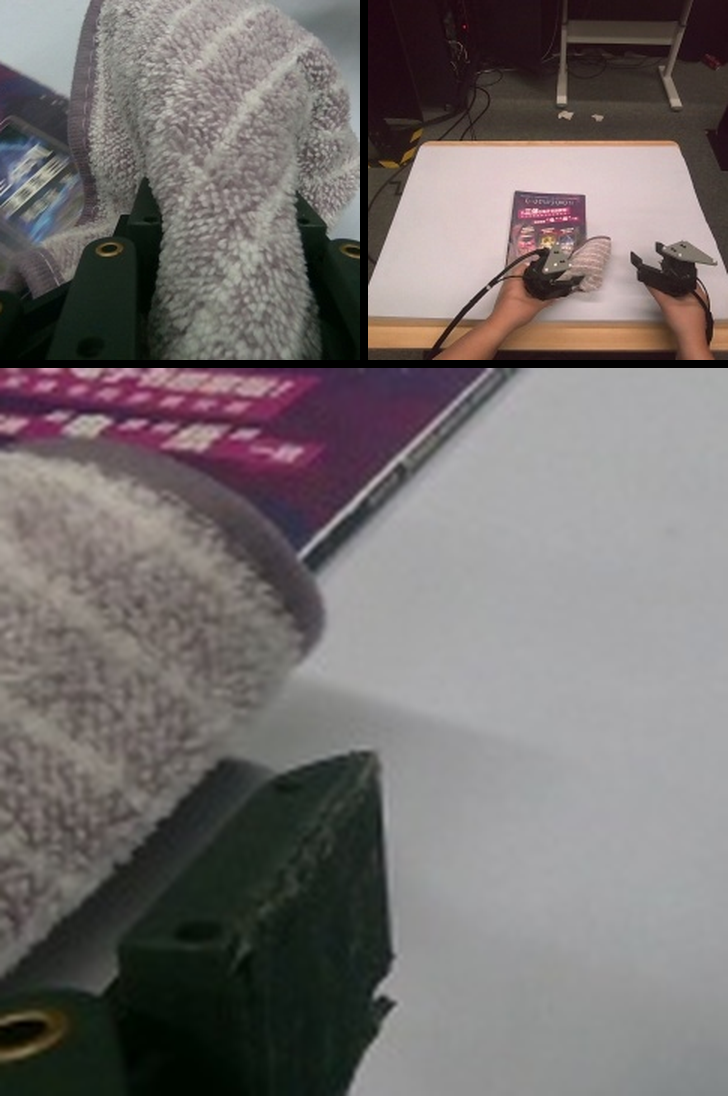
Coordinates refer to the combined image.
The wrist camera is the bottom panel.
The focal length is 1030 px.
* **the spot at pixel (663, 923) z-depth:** 5.8 inches
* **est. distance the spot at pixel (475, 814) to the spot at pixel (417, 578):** 2.6 inches
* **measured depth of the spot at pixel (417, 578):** 8.7 inches
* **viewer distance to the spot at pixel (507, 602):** 8.2 inches
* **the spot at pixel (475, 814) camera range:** 6.7 inches
